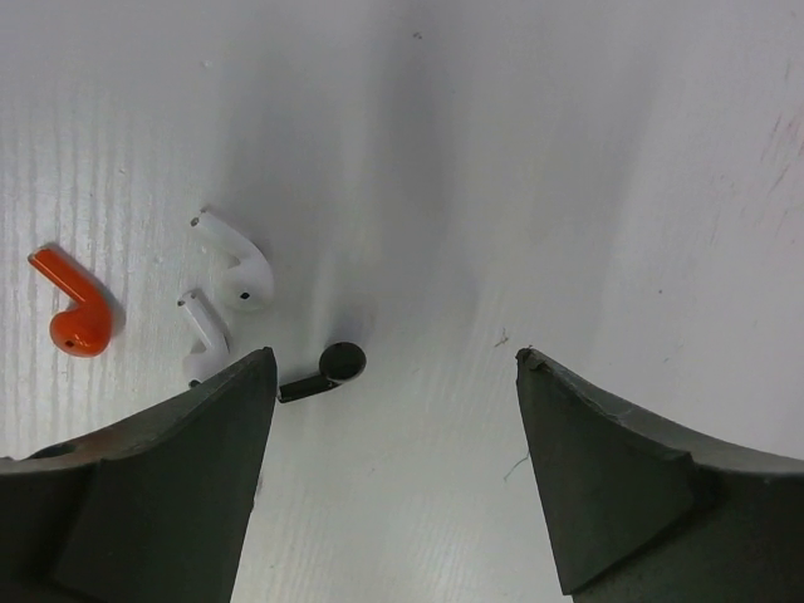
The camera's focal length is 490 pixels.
Q1. Sweeping across the picture rightward, which of the red earbud near (x=82, y=327) or the black earbud near (x=342, y=363) gets touched last?
A1. the black earbud

Q2. Which way does the white earbud near (x=244, y=288) slide in the picture if it's pulled toward the red earbud near (x=82, y=327), right or left?
A2. left

Q3. Is the gripper's right side, from the camera's view, the side facing the white earbud near (x=244, y=288)?
A3. no

